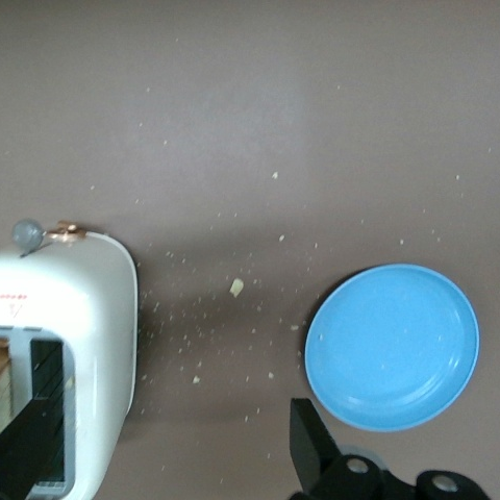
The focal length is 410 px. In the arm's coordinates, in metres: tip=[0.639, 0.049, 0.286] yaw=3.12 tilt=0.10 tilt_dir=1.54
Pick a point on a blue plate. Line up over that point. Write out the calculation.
Blue plate: pixel (393, 341)
Spot straight below the gripper: (189, 260)
Offset right in the image ≈ 0.237 m
Offset up in the image ≈ -0.101 m
Image right, in the arm's axes = (cos(yaw), sin(yaw)) = (cos(3.12), sin(3.12)) = (-1.000, 0.022)
Image up, in the arm's axes = (-sin(yaw), cos(yaw)) = (-0.022, -1.000)
Move = offset right * image right + offset up * image up = 0.237 * (-1.000, 0.022) + (-0.101) * (-0.022, -1.000) = (-0.235, 0.106) m
Target = tip + move = (0.639, 0.049) + (-0.235, 0.106) = (0.404, 0.155) m
Length of the move = sqrt((-0.235)^2 + 0.106^2) = 0.258 m
Lined up before the move (within 0.02 m)? 0.258 >= 0.02, so no
